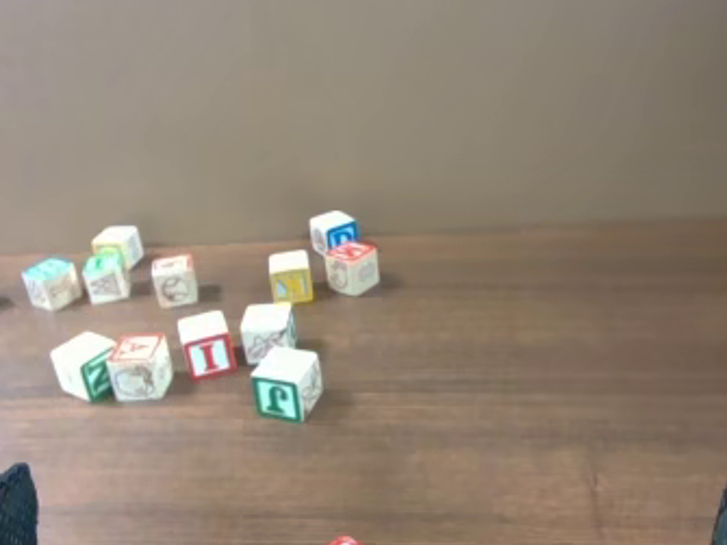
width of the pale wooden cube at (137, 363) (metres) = 0.036
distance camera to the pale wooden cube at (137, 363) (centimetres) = 43.5
